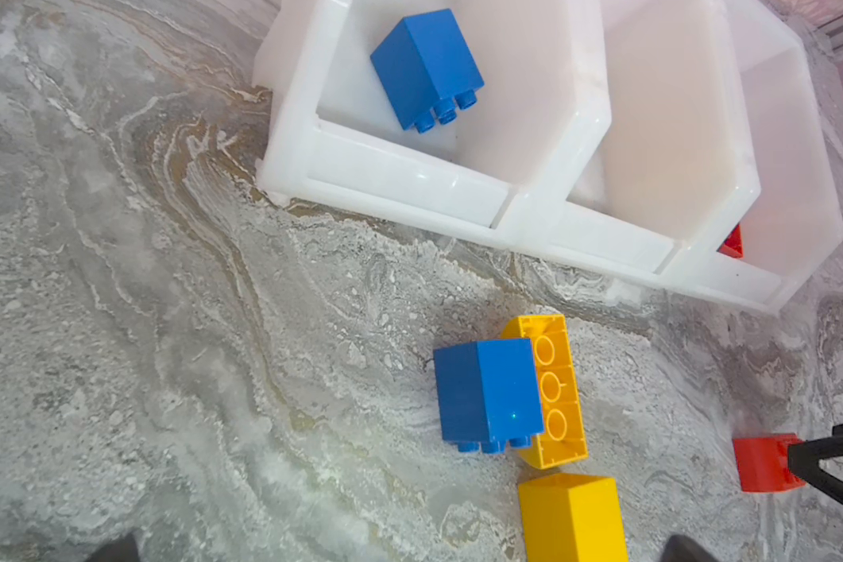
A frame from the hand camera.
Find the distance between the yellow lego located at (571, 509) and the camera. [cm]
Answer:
Somewhere near 22.8 centimeters.
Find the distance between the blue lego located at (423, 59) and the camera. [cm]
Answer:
Somewhere near 23.8 centimeters.
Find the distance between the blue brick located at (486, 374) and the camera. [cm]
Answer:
Somewhere near 22.0 centimeters.
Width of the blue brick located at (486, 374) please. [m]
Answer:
Looks like 0.043 meters.
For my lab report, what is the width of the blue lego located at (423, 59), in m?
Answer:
About 0.043 meters.
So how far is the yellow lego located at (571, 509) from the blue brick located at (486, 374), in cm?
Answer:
I get 6.8 centimeters.
